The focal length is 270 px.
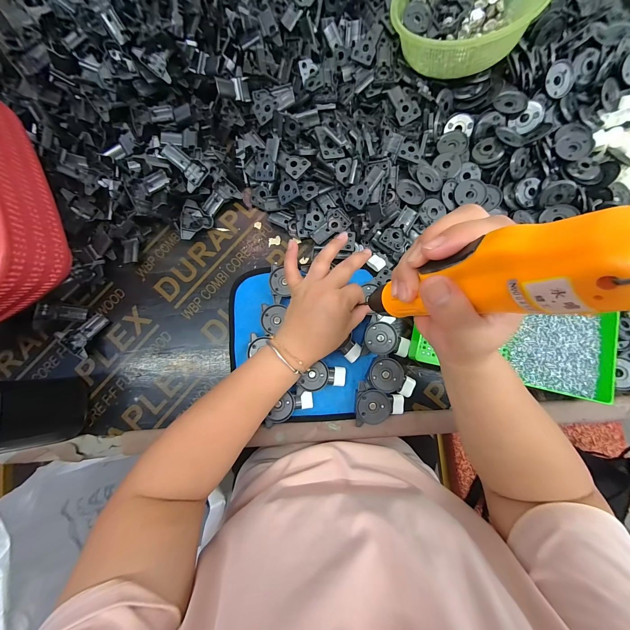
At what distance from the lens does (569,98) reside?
372 mm

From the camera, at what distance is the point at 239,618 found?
174mm

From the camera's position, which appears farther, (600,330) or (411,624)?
(600,330)

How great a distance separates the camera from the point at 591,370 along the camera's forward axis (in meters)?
0.339

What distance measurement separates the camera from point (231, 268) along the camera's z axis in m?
0.397

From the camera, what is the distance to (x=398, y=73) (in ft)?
1.338

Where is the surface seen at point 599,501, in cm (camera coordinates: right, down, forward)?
(25.4, 16.7, 23.7)

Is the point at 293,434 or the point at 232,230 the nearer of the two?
the point at 293,434

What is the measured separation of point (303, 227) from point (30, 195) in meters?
0.334

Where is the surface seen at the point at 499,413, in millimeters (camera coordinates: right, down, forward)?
(151, 81, 217)

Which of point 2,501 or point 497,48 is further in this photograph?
point 2,501

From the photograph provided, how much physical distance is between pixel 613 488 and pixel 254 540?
2.402 feet

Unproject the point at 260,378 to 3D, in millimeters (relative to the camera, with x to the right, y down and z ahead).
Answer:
(-56, 66, 273)

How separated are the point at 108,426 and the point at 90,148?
0.401 meters

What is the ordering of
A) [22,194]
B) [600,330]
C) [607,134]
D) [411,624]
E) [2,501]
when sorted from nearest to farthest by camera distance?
1. [411,624]
2. [22,194]
3. [600,330]
4. [607,134]
5. [2,501]

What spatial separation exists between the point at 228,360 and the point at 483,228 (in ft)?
1.106

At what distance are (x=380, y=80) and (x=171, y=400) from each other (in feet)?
1.830

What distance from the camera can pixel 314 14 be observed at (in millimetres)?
398

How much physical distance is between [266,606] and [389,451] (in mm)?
205

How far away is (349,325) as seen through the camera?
0.301 meters

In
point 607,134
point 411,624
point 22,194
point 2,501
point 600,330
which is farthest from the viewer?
point 2,501

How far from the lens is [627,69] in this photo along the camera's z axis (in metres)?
0.365

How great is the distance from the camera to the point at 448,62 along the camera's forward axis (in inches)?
14.87
